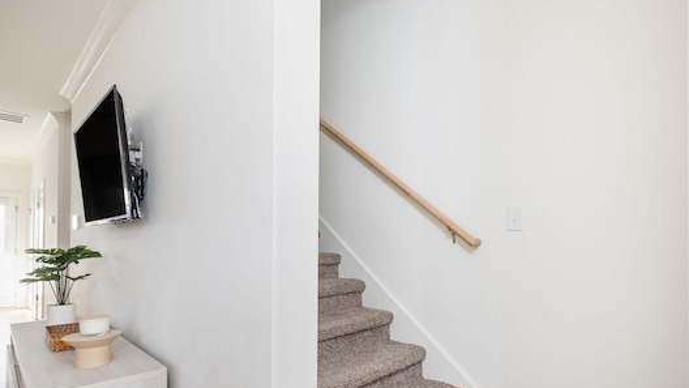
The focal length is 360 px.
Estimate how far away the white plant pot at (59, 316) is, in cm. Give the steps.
Opposite edges: (46, 314), (76, 314)
Physical span ≈ 15.3 cm
Span in pixels = 76 - 46 = 30 px
Distance = focal length * physical span / span in pixels = 360 * 15.3 / 30 = 183.6 cm
